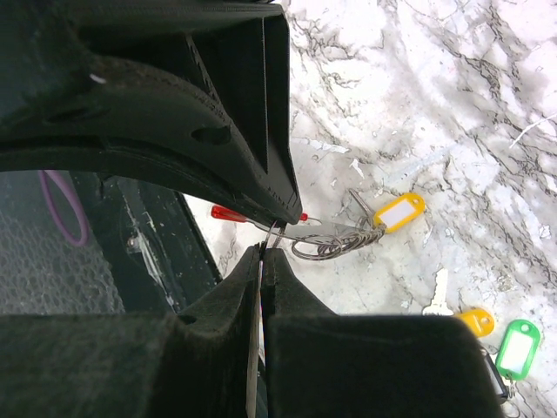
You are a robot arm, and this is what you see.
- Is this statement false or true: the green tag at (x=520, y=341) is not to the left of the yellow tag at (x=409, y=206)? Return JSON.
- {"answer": "true"}
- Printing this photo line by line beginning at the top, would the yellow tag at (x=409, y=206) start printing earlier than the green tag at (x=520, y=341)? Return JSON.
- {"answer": "yes"}
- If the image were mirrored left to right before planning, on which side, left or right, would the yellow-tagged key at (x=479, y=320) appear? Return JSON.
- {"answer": "left"}
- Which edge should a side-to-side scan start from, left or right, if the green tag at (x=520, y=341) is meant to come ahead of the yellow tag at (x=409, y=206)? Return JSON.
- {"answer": "right"}
